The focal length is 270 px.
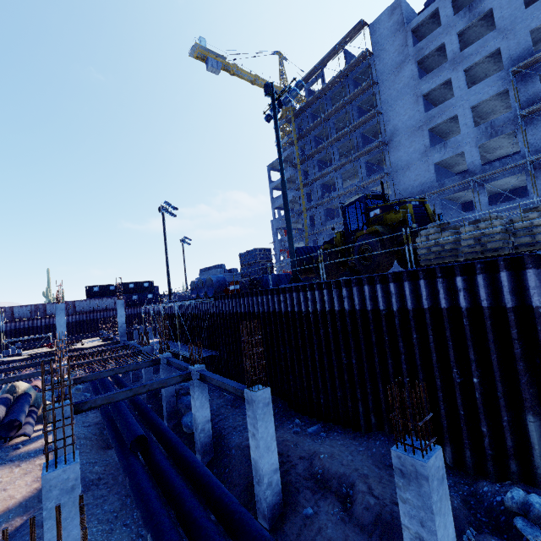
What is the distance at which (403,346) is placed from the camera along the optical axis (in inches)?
358

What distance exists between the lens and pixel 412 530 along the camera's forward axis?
459 centimetres

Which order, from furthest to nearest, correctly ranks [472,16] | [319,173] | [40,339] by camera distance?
1. [40,339]
2. [319,173]
3. [472,16]

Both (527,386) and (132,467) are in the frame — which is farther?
(132,467)

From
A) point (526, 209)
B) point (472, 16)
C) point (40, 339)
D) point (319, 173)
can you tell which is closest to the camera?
point (526, 209)

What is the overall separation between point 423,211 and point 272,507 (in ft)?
40.3

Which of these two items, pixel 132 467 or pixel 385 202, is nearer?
pixel 132 467

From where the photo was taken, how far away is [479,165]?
26.5m

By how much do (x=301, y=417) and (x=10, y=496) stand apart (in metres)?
13.2

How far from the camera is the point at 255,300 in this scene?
1595 centimetres

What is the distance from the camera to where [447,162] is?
102 ft

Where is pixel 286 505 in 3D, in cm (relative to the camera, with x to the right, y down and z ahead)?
(49, 736, 848)

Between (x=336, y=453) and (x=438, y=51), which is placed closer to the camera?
(x=336, y=453)

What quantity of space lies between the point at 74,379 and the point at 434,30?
146 feet

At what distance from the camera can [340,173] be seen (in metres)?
39.5

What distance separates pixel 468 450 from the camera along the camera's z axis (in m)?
7.72

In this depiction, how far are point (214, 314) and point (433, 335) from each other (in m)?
15.4

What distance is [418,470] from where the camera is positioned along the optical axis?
448 centimetres

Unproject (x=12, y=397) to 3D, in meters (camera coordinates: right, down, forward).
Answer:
(-18.65, 9.19, 19.53)

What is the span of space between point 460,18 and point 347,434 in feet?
129

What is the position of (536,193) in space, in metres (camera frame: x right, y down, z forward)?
(23.03, -6.70, 23.44)

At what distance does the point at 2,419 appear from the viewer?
17.1 metres

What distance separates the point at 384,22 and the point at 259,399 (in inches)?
1773
